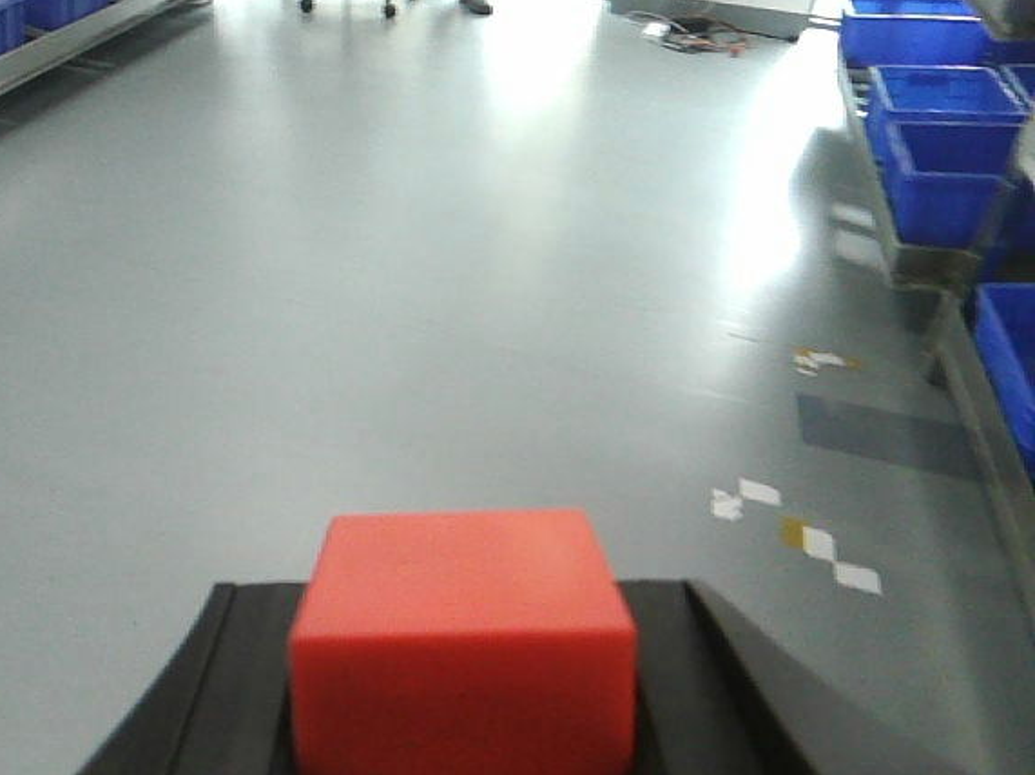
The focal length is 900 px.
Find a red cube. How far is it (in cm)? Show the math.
Location: (464, 641)
Edges: (292, 687), (633, 687)
Apparent span = 633 − 292 = 341 px
True span ≈ 3.6 cm
Depth = focal length × true span / apparent span = 900 × 3.6 / 341 = 9.5 cm
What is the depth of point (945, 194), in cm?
200.6
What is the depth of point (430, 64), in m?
3.458
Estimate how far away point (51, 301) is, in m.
1.954
